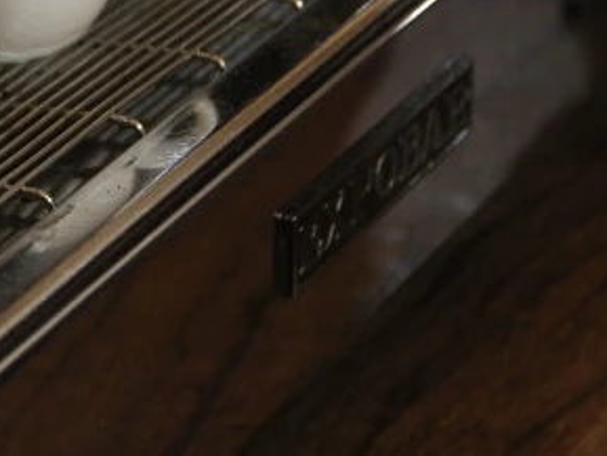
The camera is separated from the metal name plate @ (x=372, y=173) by 841 mm.
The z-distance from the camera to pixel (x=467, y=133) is 897 mm.
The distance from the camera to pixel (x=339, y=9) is 839 mm.
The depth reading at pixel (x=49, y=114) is 802 mm.
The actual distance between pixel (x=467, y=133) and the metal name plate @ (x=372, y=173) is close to 65 mm.
